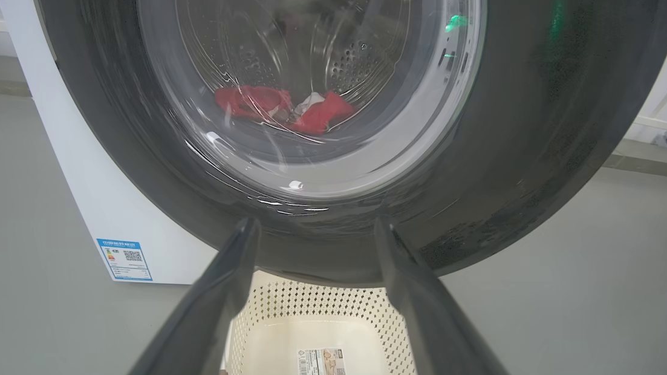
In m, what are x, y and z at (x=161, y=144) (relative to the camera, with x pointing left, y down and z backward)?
(0.200, -0.050, -0.328)

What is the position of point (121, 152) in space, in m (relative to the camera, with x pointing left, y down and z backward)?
(0.244, -0.040, -0.320)

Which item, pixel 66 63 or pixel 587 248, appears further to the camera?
pixel 587 248

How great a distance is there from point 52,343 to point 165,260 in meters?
0.21

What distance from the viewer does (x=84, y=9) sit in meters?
0.23

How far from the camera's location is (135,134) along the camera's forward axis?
12.30 inches

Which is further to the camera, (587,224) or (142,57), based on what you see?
(587,224)

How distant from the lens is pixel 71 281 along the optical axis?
20.42 inches

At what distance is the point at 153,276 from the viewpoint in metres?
0.52

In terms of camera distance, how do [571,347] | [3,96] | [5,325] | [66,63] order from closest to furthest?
1. [66,63]
2. [5,325]
3. [571,347]
4. [3,96]

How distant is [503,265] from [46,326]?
960 millimetres

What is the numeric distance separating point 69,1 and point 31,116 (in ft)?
3.13

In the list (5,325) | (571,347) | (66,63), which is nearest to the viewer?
(66,63)

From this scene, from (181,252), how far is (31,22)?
1.185 feet

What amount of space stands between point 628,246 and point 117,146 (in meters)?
1.30

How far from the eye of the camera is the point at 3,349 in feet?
1.35

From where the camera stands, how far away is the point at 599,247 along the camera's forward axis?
88.5 cm

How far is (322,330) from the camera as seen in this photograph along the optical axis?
53.9 centimetres

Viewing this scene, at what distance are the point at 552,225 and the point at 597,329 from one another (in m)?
0.34

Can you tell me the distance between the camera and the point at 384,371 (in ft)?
1.65

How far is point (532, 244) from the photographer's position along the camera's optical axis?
0.85 m

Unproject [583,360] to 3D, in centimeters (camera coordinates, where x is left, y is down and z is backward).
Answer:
(-49.2, 34.2, -59.8)

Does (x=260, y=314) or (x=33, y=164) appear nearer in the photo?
(x=260, y=314)
